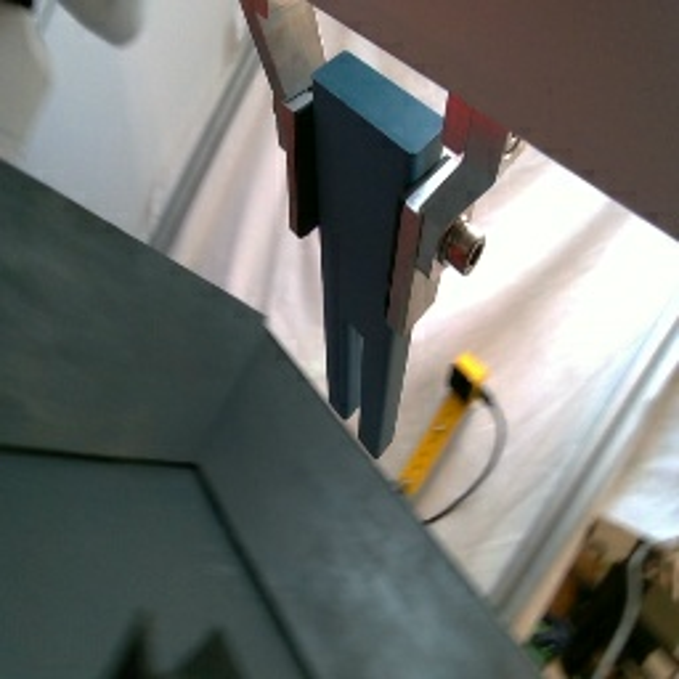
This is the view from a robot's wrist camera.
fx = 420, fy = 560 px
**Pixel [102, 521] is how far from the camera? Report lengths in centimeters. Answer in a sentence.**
It's about 41.1 cm away.

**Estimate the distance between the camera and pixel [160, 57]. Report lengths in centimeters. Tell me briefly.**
Roughly 95.4 cm.

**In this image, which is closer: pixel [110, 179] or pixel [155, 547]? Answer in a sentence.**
I'd say pixel [155, 547].

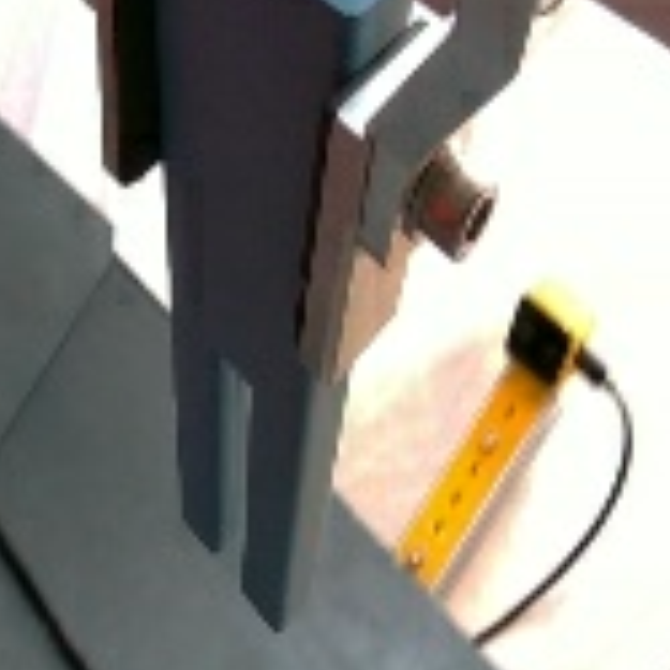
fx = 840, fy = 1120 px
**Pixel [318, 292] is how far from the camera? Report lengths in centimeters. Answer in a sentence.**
It's about 12.8 cm away.

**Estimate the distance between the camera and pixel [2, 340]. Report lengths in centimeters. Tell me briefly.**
Roughly 55.1 cm.

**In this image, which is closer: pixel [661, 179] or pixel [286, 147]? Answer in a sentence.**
I'd say pixel [286, 147].

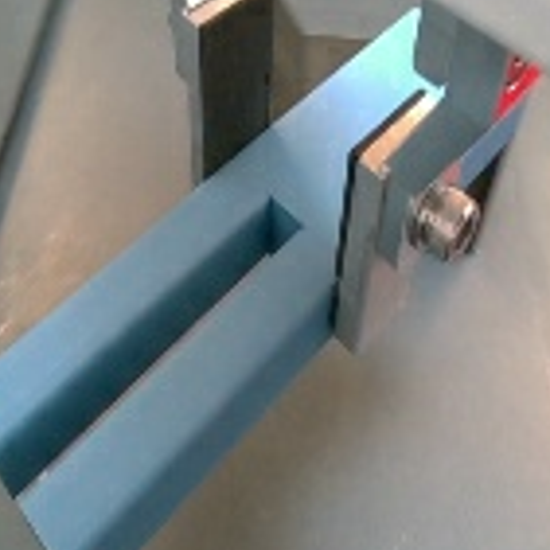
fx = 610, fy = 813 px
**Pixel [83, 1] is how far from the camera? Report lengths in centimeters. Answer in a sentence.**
It's about 38.3 cm away.

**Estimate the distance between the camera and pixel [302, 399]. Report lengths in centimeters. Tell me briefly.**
Roughly 24.1 cm.

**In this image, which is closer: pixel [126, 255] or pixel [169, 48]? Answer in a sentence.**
I'd say pixel [126, 255].

